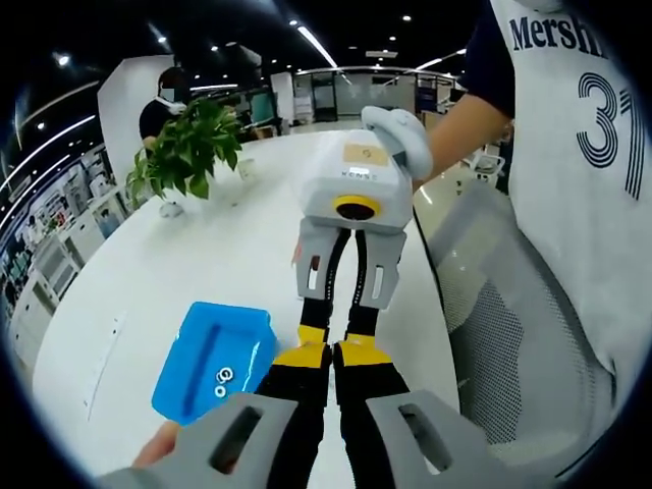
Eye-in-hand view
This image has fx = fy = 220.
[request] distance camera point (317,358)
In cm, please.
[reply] 9.5 cm
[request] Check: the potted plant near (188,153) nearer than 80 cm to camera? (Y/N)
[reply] Y
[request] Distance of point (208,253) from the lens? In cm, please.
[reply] 42.5 cm
